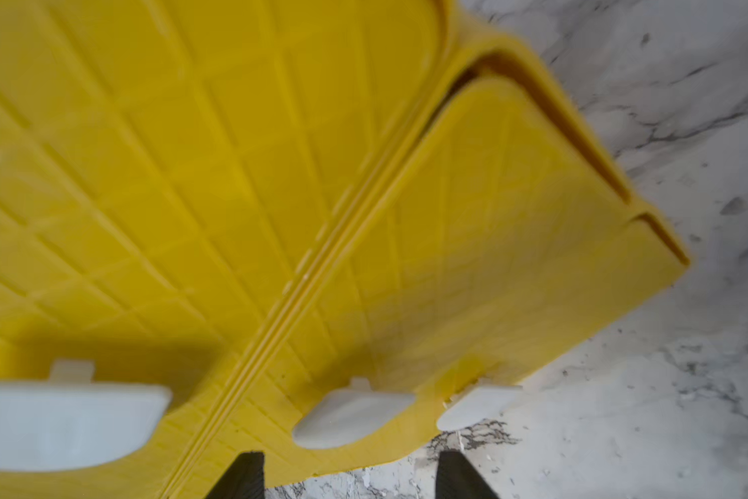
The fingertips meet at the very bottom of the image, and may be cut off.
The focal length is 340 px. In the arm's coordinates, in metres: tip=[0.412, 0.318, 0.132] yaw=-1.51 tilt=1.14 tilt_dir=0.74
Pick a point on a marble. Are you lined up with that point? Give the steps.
Marble: pixel (650, 455)
Going straight down, the gripper lands at: (547, 446)
Gap right in the image ≈ 0.039 m
Gap up in the image ≈ 0.001 m
Image right, in the arm's axes = (cos(yaw), sin(yaw)) = (cos(-1.51), sin(-1.51)) = (0.061, -0.998)
Image up, in the arm's axes = (-sin(yaw), cos(yaw)) = (0.998, 0.061)
Move = gap right × image right + gap up × image up = 0.039 × (0.061, -0.998) + 0.001 × (0.998, 0.061) = (0.003, -0.039) m
Goal = tip + move = (0.412, 0.318) + (0.003, -0.039) = (0.415, 0.279) m
Distance to move = √(0.003² + (-0.039)²) = 0.039 m
Lined up (within 0.02 m)? 0.039 ≥ 0.02, so no
